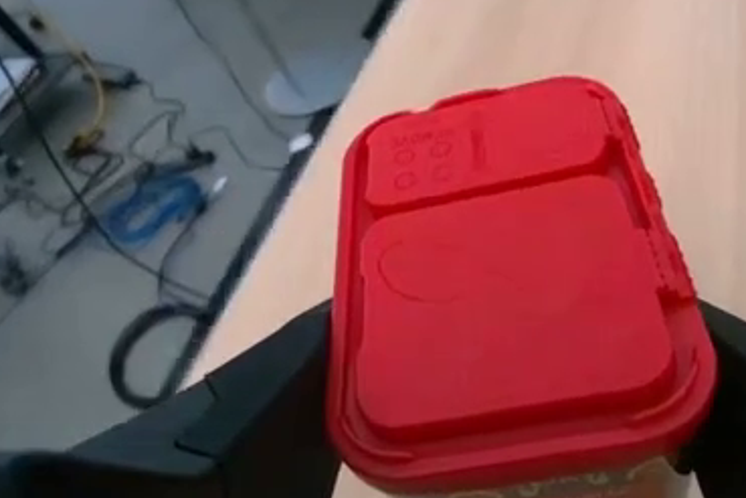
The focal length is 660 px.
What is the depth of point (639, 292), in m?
0.083
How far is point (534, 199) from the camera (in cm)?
9.5
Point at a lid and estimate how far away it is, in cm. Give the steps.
Location: (348, 407)
Edges: (332, 316), (681, 257)
Size in the image = sqrt((681 - 332)**2 + (316 - 257)**2) = 354 px
Real size ~ 4.8 cm
Depth = focal length * real size / size in the image = 660 * 4.8 / 354 = 8.9 cm
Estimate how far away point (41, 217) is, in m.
2.213
